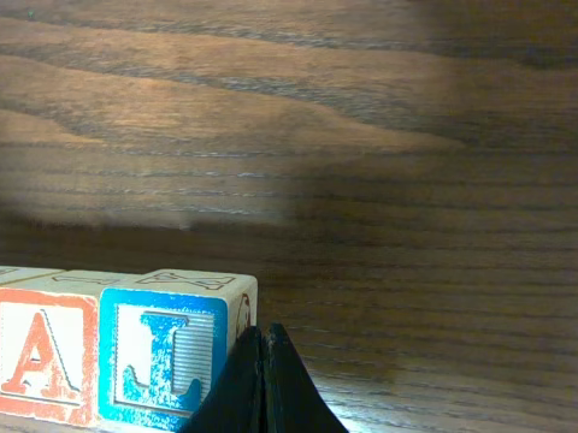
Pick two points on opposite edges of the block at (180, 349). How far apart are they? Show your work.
Real size ≈ 2.8 cm
Edge pixels: (100, 346), (227, 352)
Size in pixels = sqrt((227 - 100)^2 + (352 - 346)^2) = 127 px
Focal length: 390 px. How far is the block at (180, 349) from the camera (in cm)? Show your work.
Distance from the camera = focal length * real size / size in pixels = 390 * 2.8 / 127 = 8.6 cm
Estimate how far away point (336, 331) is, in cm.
10.5
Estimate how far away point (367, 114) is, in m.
0.103
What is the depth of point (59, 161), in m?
0.123
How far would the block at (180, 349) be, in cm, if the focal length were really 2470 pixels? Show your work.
Distance from the camera = focal length * real size / size in pixels = 2470 * 2.8 / 127 = 54.5 cm
